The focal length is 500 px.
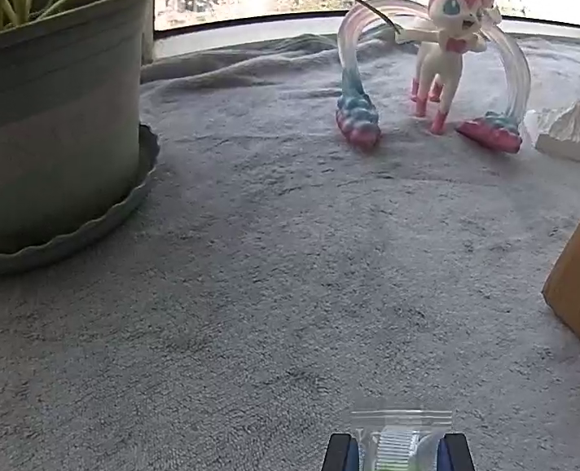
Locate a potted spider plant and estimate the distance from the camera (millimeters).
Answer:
(25,137), 201 millimeters

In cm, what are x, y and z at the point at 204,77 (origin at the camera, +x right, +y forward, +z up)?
(-7.4, 40.2, 13.2)

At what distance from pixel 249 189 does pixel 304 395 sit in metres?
0.139

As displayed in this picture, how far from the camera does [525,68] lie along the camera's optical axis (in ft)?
1.191

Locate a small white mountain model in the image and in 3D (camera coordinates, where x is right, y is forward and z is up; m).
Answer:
[579, 134], at (0.228, 0.353, 0.091)

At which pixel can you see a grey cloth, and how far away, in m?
[213,310], 0.213 m

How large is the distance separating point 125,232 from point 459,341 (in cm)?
17.3

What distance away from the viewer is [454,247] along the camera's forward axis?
254 millimetres

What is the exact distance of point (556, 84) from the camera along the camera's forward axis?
514mm

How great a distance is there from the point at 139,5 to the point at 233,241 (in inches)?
5.01

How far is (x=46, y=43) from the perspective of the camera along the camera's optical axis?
179 mm

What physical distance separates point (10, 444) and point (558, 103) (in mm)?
539

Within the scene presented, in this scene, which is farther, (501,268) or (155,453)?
(501,268)

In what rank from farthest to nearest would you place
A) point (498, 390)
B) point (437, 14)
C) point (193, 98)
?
point (193, 98)
point (437, 14)
point (498, 390)

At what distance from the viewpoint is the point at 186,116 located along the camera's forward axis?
1.176 ft

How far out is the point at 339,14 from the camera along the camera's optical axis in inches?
21.23

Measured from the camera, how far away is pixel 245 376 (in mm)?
186

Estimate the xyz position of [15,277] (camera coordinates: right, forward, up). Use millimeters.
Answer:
(-140, 226, -15)

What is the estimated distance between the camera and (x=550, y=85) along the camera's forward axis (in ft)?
1.664

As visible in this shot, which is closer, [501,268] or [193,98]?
[501,268]
